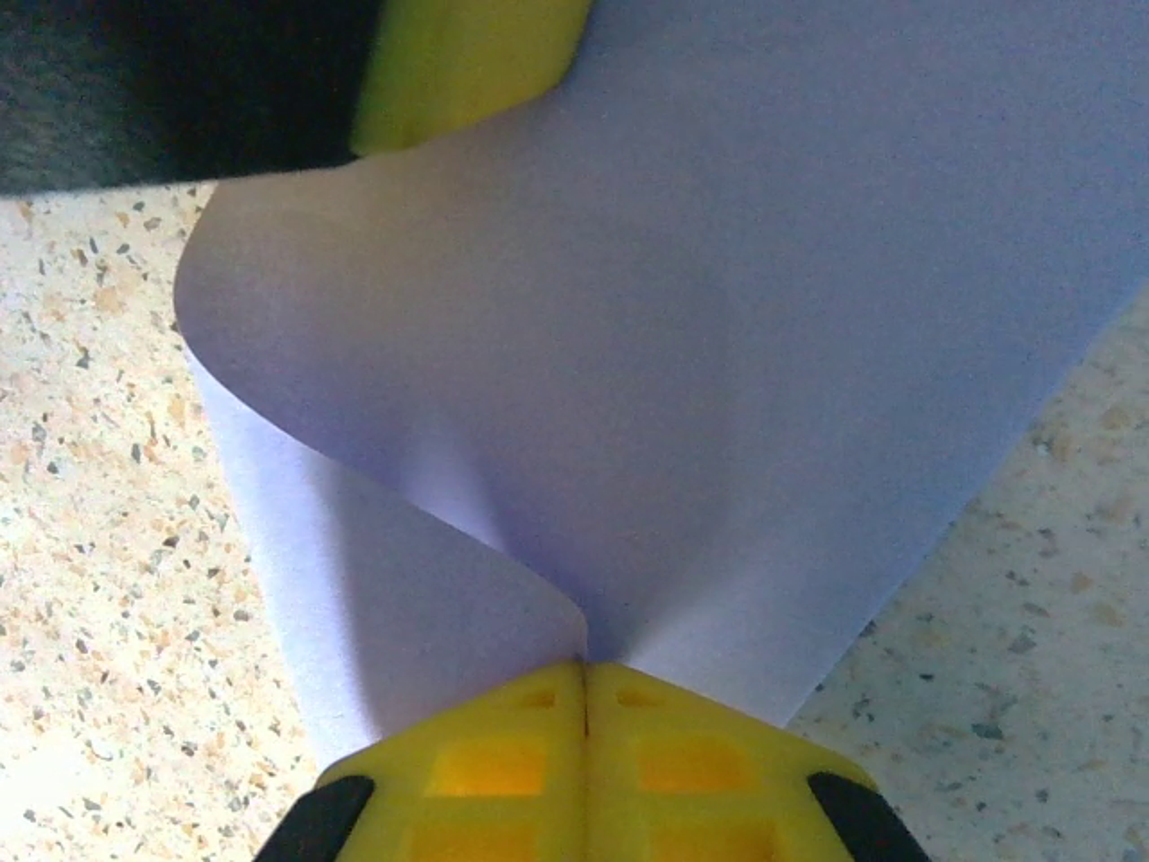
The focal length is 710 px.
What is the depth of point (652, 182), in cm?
8.1
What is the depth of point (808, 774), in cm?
6.3
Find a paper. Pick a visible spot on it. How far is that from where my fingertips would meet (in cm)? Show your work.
Where the fingertips would meet: at (587, 699), depth ~ 9.3 cm
Paper: at (695, 331), depth ~ 8.2 cm
Ahead = object depth - fingertip depth = 8.2 - 9.3 = -1.1 cm
Right of the fingertips ~ 1.2 cm
Down from the fingertips ~ -4.7 cm
Total distance = sqrt(ahead**2 + right**2 + down**2) = sqrt((-1.1)**2 + 1.2**2 + (-4.7)**2) = 5.0 cm
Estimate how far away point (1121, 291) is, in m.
0.071
